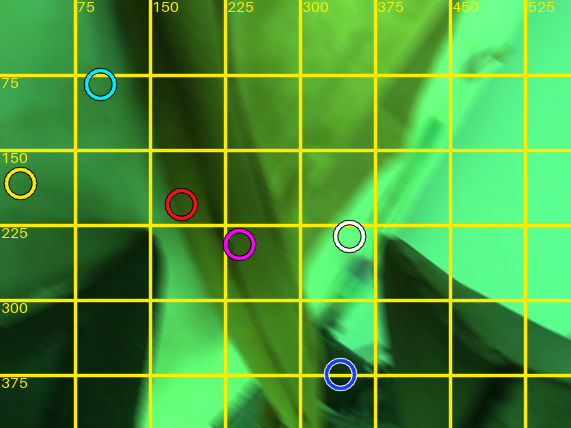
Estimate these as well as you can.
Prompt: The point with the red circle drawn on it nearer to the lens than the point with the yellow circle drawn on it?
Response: No.

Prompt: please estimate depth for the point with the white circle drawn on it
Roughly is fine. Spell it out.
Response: Four hundred sixty-five millimetres.

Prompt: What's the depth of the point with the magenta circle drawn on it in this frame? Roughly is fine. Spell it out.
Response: One hundred thirty-six millimetres.

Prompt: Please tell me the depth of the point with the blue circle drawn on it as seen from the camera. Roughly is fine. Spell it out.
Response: Five hundred seventy-nine millimetres.

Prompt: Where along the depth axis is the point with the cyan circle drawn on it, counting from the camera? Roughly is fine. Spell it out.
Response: Ninety-seven millimetres.

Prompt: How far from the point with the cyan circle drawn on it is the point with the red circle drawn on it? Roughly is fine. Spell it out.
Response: Thirty-nine millimetres.

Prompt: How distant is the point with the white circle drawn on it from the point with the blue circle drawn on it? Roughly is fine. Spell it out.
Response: One hundred eighty-two millimetres.

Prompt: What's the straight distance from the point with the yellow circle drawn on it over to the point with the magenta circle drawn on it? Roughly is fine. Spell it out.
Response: Fifty-six millimetres.

